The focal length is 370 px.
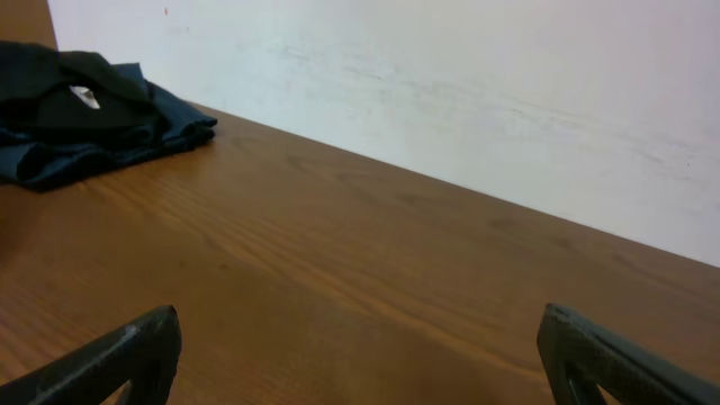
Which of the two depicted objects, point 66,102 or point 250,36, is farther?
point 250,36

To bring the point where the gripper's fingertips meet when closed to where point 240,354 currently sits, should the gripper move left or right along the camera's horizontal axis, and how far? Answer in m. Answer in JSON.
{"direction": "left", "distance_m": 0.088}

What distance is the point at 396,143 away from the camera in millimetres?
619

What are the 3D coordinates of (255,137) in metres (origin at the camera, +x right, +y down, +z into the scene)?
(-0.178, -0.111, 0.645)

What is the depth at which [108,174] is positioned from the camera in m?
0.46

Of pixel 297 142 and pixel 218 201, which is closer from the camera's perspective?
pixel 218 201

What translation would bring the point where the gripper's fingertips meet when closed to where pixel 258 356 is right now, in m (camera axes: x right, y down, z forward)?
(-0.075, 0.083, 0.182)

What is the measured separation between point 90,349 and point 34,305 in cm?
29.7

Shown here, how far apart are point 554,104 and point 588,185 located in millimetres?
132

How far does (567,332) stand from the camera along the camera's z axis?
8.3 centimetres

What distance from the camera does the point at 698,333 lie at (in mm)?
383

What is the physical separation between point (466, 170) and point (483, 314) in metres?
0.29

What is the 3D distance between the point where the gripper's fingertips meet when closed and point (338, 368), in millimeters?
207

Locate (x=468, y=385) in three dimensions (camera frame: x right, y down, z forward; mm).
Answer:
(88, 145, 284)

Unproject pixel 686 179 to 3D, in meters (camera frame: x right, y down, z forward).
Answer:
(0.442, -0.029, 0.484)

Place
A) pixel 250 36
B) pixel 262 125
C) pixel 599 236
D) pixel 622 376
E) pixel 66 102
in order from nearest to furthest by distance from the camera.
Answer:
1. pixel 622 376
2. pixel 66 102
3. pixel 599 236
4. pixel 250 36
5. pixel 262 125

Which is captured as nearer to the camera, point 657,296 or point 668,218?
point 657,296

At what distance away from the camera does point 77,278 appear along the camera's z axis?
31.0cm

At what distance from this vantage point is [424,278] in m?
0.39

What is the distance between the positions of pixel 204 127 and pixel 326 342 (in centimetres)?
42.7

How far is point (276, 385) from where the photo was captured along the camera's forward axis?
258mm

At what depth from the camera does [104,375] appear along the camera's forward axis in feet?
0.22

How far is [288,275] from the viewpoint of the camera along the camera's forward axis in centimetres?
35.9

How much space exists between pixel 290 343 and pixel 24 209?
324 mm

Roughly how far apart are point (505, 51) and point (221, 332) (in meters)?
0.49

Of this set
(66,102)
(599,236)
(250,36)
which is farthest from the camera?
(250,36)

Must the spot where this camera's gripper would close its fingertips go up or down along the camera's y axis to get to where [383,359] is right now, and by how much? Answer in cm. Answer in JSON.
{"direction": "down", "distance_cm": 9.3}
